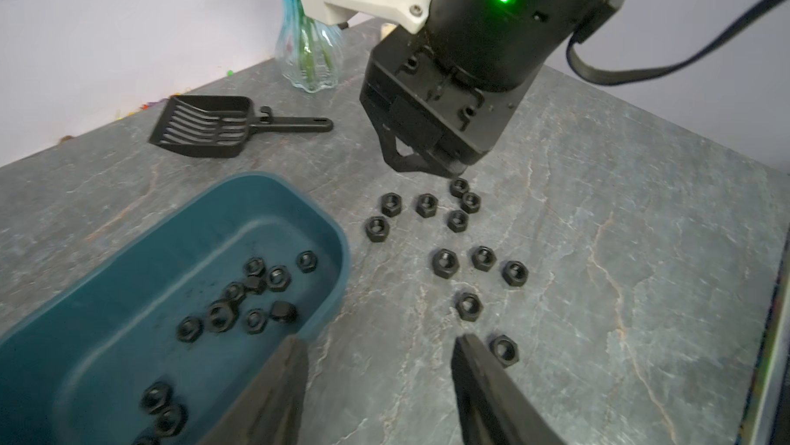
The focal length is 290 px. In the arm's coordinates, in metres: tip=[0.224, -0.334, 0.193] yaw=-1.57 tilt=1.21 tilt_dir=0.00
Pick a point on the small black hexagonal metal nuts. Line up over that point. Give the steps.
Small black hexagonal metal nuts: pixel (221, 314)
Going straight down, the gripper lands at: (373, 418)
Error right in the picture ≈ -0.137 m
Error up in the picture ≈ 0.069 m
Picture right, in the arm's axes = (cos(yaw), sin(yaw)) = (cos(-1.57), sin(-1.57)) = (0.001, -1.000)
Picture up, in the arm's axes = (-sin(yaw), cos(yaw)) = (1.000, 0.001)
Move = error right × picture right + error up × picture up = -0.137 × (0.001, -1.000) + 0.069 × (1.000, 0.001) = (0.069, 0.137) m
Target = tip + move = (0.224, -0.334) + (0.069, 0.137) = (0.293, -0.197) m
Distance to move = √(0.069² + 0.137²) = 0.153 m
Lined up before moving (within 0.02 m)? 0.153 ≥ 0.02, so no
